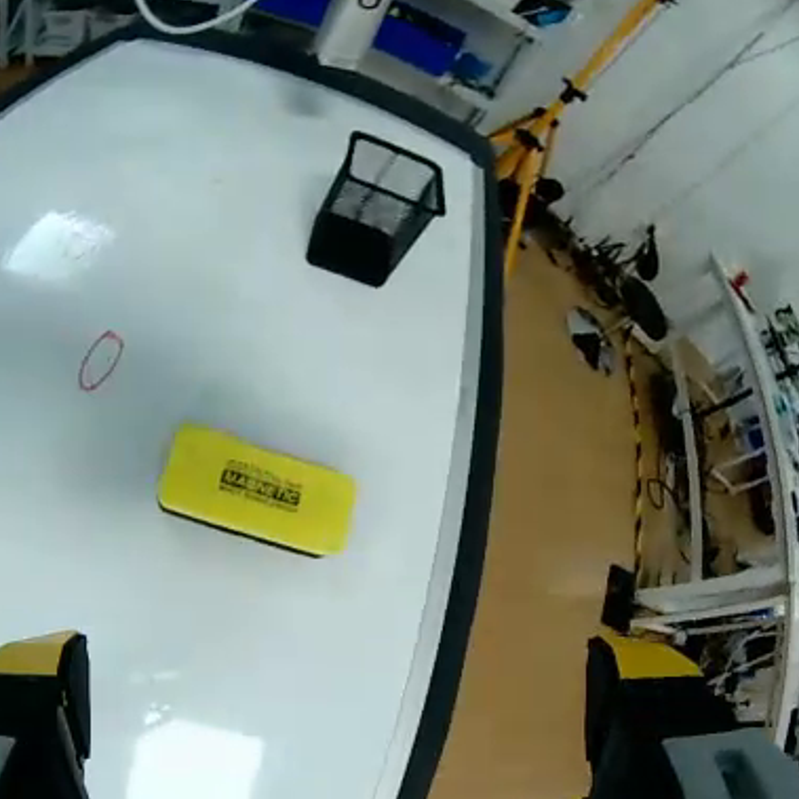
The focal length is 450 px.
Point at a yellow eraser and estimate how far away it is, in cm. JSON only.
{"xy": [222, 481], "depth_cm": 23.7}
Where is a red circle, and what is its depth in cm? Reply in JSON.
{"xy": [89, 386], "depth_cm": 24.9}
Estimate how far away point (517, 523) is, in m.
1.339
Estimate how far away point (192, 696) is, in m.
0.215
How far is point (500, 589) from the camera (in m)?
1.243
